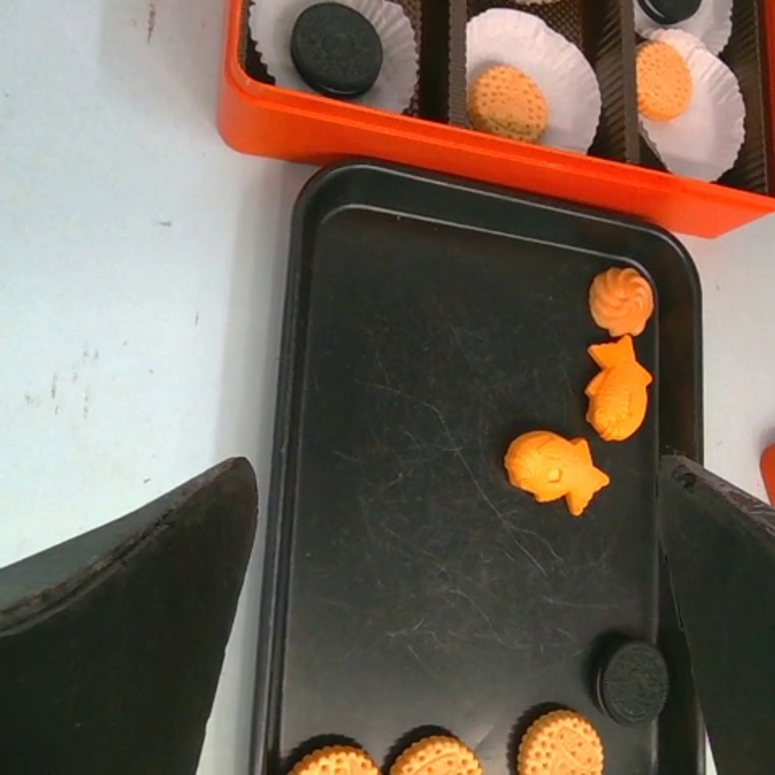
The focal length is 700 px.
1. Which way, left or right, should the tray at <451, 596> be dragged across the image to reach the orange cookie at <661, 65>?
right
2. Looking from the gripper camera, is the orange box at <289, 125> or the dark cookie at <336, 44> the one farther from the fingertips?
dark cookie
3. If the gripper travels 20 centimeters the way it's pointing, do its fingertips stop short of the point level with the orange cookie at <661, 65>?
yes
